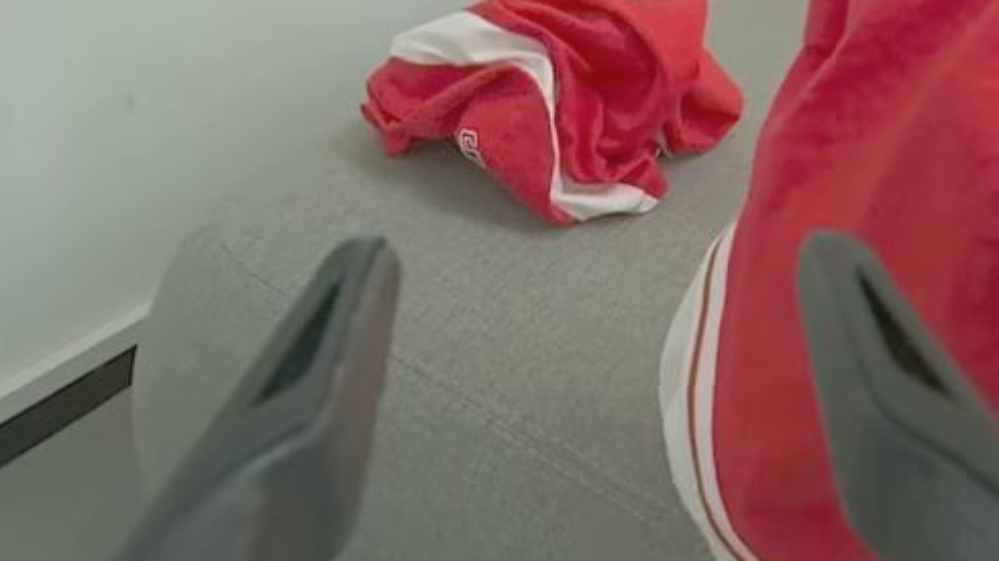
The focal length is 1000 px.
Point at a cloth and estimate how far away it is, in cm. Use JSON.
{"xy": [569, 82], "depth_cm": 50.3}
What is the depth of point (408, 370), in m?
0.456
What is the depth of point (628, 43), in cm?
50.3
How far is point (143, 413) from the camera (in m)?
0.550
